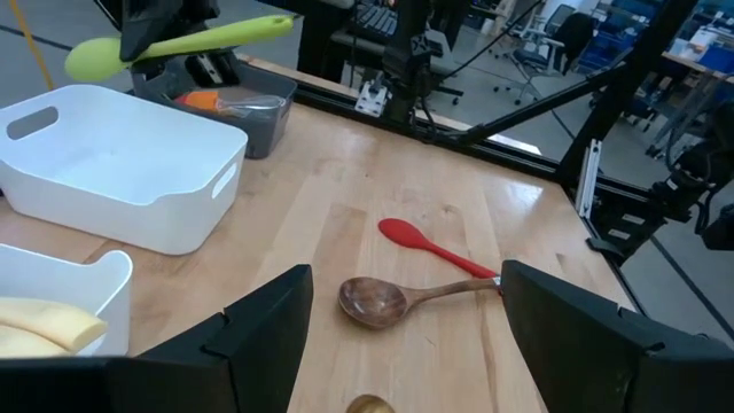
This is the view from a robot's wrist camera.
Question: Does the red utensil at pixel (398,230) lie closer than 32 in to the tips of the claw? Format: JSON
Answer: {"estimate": true}

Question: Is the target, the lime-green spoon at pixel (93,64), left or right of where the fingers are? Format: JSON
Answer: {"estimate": "left"}

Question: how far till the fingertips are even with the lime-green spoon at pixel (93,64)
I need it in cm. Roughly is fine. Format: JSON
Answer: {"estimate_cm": 21}

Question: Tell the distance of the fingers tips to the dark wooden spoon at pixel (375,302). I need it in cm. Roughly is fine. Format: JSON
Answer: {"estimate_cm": 24}

